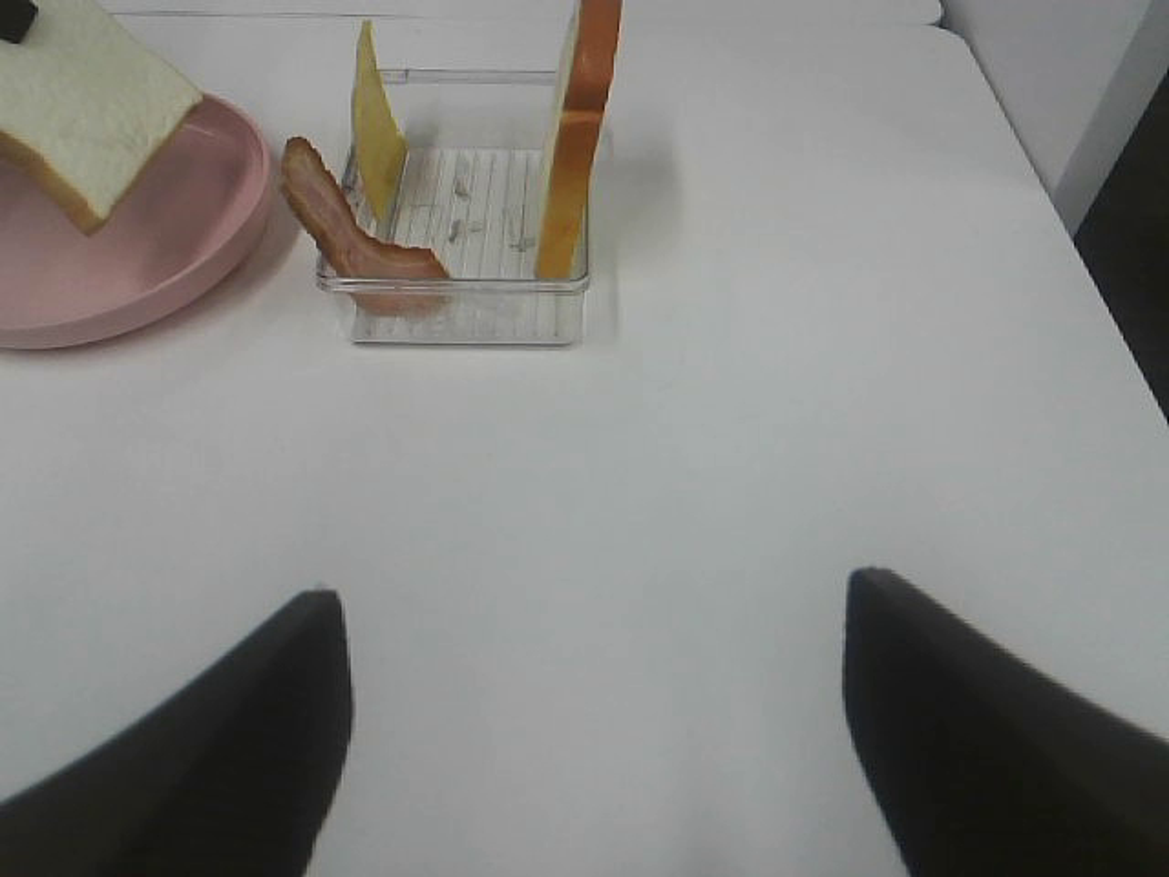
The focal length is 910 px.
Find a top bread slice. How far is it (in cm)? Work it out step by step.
Position in the image: (92, 101)
Endpoints: (22, 168), (132, 36)
Size in pixels = sqrt((132 - 22)^2 + (168 - 36)^2) = 172 px
Actual size ≈ 8.5 cm
Depth = focal length * actual size / size in pixels = 910 * 8.5 / 172 = 45.0 cm
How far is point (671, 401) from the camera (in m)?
0.448
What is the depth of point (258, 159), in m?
0.529
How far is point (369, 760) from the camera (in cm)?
33.6
